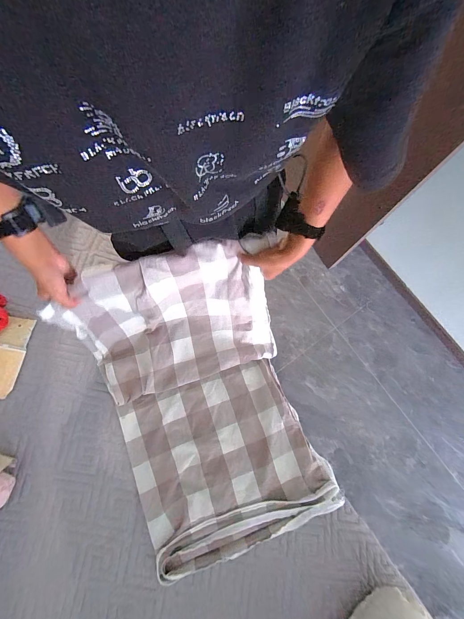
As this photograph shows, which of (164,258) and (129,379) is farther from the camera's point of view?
(129,379)

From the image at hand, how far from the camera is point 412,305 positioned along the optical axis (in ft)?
4.724

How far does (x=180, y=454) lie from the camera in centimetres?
64.6

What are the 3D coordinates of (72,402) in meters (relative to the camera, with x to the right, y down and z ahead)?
(-0.398, 0.233, 0.676)

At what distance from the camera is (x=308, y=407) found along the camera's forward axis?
1.241 meters

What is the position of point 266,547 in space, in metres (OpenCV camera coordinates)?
(0.079, 0.543, 0.617)

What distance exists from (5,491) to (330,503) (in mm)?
729

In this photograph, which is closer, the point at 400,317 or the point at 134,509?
the point at 134,509

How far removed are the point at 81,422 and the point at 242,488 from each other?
0.419 meters

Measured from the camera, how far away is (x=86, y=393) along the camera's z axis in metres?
0.683

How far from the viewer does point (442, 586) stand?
3.521 ft

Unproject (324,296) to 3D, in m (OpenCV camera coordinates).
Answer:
(0.486, -0.067, 1.426)

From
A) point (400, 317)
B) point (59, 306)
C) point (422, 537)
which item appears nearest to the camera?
point (59, 306)

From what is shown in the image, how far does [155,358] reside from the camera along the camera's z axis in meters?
0.674

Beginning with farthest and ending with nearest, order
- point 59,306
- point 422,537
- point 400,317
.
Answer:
point 400,317, point 422,537, point 59,306

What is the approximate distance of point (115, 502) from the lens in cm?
62.2

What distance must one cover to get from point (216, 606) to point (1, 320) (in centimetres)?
83.5

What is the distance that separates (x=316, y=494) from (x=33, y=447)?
0.687 meters

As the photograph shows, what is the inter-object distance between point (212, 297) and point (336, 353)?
0.934m

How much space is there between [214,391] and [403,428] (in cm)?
106.8

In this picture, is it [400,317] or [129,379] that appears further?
[400,317]

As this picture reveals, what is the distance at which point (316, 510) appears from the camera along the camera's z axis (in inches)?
25.60

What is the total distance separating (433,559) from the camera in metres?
1.109
